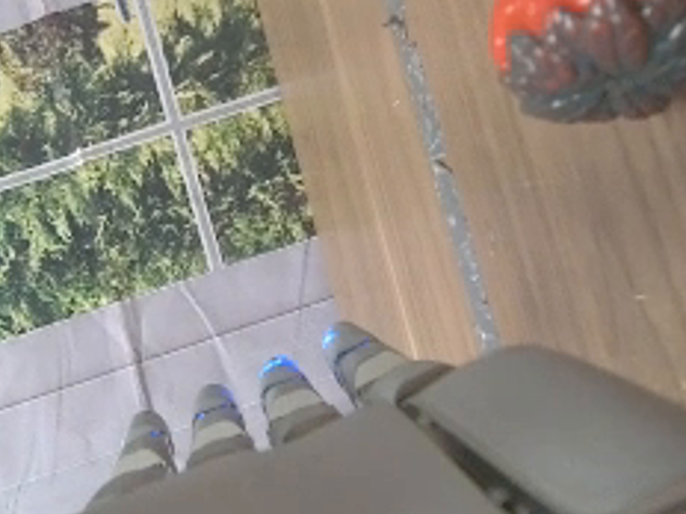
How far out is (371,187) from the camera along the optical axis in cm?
37.7

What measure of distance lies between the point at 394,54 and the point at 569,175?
0.122 meters

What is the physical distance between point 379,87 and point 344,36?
51 millimetres

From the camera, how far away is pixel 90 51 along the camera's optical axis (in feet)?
1.713

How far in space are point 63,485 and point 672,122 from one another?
17.92 inches

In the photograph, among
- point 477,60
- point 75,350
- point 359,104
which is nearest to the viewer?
point 477,60

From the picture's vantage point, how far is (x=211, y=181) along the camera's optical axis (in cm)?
53.0

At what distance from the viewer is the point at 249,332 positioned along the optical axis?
521 millimetres

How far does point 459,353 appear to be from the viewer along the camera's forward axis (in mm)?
314

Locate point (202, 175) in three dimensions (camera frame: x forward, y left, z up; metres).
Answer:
(0.529, 0.116, 0.060)

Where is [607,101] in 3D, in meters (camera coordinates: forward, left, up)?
(0.146, -0.049, 0.027)

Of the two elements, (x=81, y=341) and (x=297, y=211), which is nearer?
(x=81, y=341)

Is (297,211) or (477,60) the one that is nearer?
(477,60)

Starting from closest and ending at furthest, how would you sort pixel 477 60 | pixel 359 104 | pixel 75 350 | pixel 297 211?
pixel 477 60 → pixel 359 104 → pixel 75 350 → pixel 297 211

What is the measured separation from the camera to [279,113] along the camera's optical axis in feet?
1.801

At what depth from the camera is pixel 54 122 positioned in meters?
0.510

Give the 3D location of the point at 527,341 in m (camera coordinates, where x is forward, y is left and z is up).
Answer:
(0.253, -0.061, -0.028)

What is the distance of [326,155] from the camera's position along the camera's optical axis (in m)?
0.451

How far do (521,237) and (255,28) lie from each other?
1.241 ft

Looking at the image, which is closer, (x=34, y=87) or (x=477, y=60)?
(x=477, y=60)

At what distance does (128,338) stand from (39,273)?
86 mm

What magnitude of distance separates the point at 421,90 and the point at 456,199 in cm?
4.4

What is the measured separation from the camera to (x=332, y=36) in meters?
0.383
